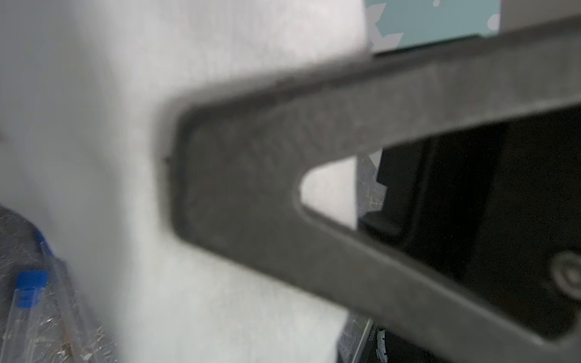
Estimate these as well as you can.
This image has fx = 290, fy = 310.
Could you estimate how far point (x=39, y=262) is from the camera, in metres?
Around 0.199 metres
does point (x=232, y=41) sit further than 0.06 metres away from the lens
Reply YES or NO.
NO
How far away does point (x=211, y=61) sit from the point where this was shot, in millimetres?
Around 37 millimetres
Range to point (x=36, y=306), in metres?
Around 0.191 metres
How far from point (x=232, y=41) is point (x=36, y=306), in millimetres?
Around 241 millimetres
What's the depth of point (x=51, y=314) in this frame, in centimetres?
Around 19.5 centimetres
